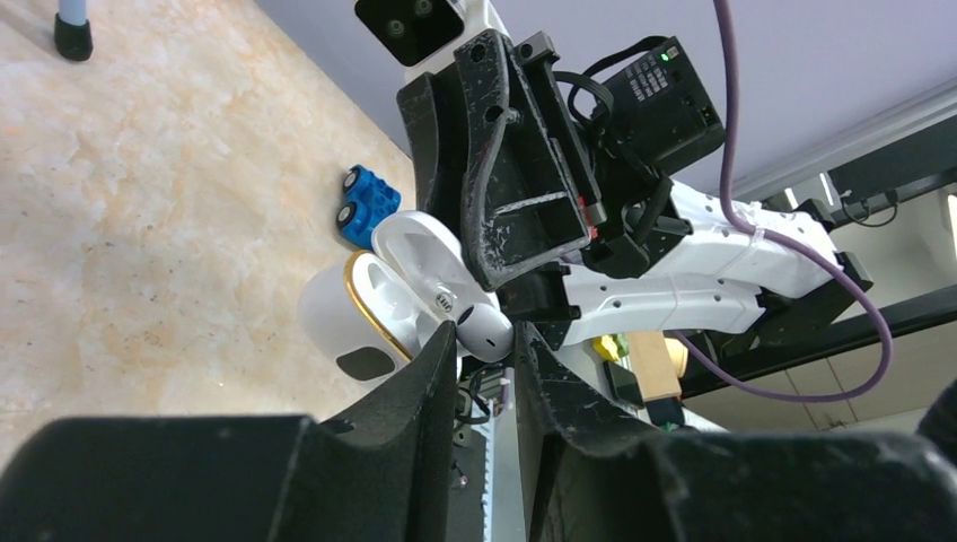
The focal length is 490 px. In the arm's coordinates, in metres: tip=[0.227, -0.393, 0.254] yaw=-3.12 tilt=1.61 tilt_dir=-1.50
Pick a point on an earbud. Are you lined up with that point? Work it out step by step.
Earbud: pixel (483, 330)
Going straight down, the gripper lands at: (486, 334)
Offset right in the image ≈ -0.001 m
Offset up in the image ≈ 0.002 m
Image right, in the arm's axes = (cos(yaw), sin(yaw)) = (cos(-3.12), sin(-3.12)) = (-1.000, -0.022)
Image up, in the arm's axes = (-sin(yaw), cos(yaw)) = (0.022, -1.000)
Move = offset right × image right + offset up × image up = -0.001 × (-1.000, -0.022) + 0.002 × (0.022, -1.000) = (0.001, -0.002) m
Target = tip + move = (0.227, -0.393) + (0.001, -0.002) = (0.228, -0.395) m
Length of the move = √(0.001² + (-0.002)²) = 0.002 m
Lined up (within 0.02 m)? 0.002 < 0.02, so yes
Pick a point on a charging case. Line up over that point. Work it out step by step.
Charging case: pixel (377, 302)
Going straight down, the gripper lands at: (486, 334)
Offset right in the image ≈ -0.032 m
Offset up in the image ≈ 0.000 m
Image right, in the arm's axes = (cos(yaw), sin(yaw)) = (cos(-3.12), sin(-3.12)) = (-1.000, -0.022)
Image up, in the arm's axes = (-sin(yaw), cos(yaw)) = (0.022, -1.000)
Move = offset right × image right + offset up × image up = -0.032 × (-1.000, -0.022) + 0.000 × (0.022, -1.000) = (0.032, 0.001) m
Target = tip + move = (0.227, -0.393) + (0.032, 0.001) = (0.259, -0.392) m
Length of the move = √(0.032² + 0.001²) = 0.032 m
Lined up already (within 0.02 m)? 0.032 ≥ 0.02, so no
